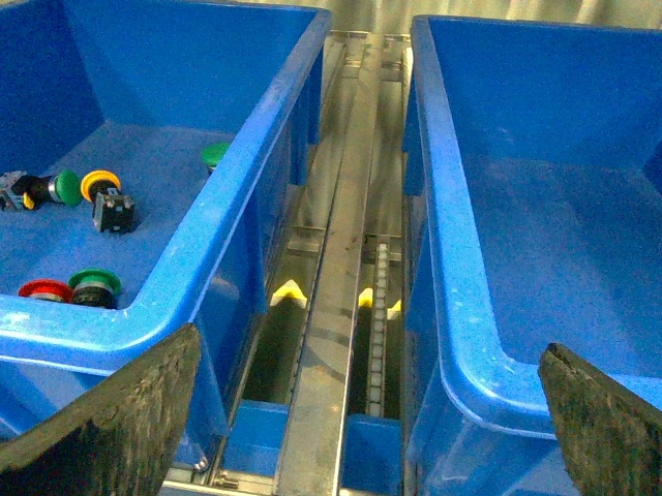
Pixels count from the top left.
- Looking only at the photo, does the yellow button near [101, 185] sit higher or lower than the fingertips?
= higher
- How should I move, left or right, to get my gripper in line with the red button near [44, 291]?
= left
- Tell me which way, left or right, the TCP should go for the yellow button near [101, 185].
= left
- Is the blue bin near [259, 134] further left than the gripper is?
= yes
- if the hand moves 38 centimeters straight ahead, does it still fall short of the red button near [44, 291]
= no
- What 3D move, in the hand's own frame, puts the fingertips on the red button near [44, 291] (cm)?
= 23.8 left, 12.0 down, 19.2 forward
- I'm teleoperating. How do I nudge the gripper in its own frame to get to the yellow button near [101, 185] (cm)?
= 25.3 left, 8.5 down, 33.9 forward
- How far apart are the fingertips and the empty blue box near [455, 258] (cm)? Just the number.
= 8.4
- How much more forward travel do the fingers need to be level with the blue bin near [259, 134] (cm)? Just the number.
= 17.0
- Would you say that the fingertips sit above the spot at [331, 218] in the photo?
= no
